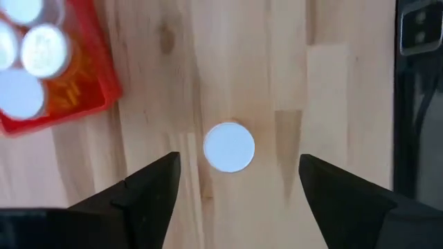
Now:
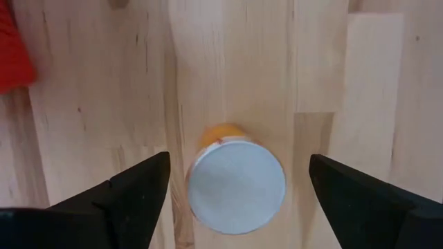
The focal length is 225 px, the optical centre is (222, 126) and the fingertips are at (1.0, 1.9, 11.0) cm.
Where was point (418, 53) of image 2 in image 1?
[359, 69]
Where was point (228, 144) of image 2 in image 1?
[223, 124]
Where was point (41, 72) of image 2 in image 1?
[125, 92]
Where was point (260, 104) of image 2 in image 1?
[252, 105]
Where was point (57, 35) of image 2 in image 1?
[134, 71]
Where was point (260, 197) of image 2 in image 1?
[241, 152]
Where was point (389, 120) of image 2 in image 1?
[342, 116]
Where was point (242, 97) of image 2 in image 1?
[240, 101]
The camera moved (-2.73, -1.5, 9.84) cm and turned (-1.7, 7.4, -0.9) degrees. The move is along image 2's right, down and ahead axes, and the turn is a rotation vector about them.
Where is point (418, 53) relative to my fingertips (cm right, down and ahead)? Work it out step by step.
Match in image 1: (359, 69)
Lens distortion: small
Without the rotation = (359, 69) rotated by (1.7, -7.4, 0.9) degrees = (324, 68)
Shift in x = 324 - 418 = -94 px
Pixels from centre = 324 - 222 = 102 px
Depth = (focal length × move right - pixels from centre × move ahead) / shift = (225 × (-2.73) - 102 × 9.84) / (-94) = (-614.25 - 1003.68) / (-94) = -1617.93 / (-94) = 17.2 cm
Right of the camera ≈ 15.2 cm
Down from the camera ≈ -5.6 cm
From the fingertips = (right, down, depth) - fingertips = (15.2, -5.6, 17.2) - (1.0, 1.9, 11.0) = (14.2, -7.5, 6.2) cm
Between the fingers? no
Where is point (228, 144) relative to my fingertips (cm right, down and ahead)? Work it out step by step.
Match in image 1: (223, 124)
Lens distortion: small
Without the rotation = (223, 124) rotated by (1.7, -7.4, 0.9) degrees = (194, 117)
Shift in x = 194 - 228 = -34 px
Pixels from centre = 194 - 222 = -28 px
Depth = (focal length × move right - pixels from centre × move ahead) / shift = (225 × (-2.73) - (-28) × 9.84) / (-34) = (-614.25 - (-275.52)) / (-34) = -338.73 / (-34) = 10.0 cm
Right of the camera = (x - centre x) × depth / focal length = (228 - 222) × 10.0 / 225 = 0.3 cm
Down from the camera = (y - centre y) × depth / focal length = (144 - 126) × 10.0 / 225 = 0.8 cm
From the fingertips = (right, down, depth) - fingertips = (0.3, 0.8, 10.0) - (1.0, 1.9, 11.0) = (-0.7, -1.1, -1.0) cm
Between the fingers? maybe
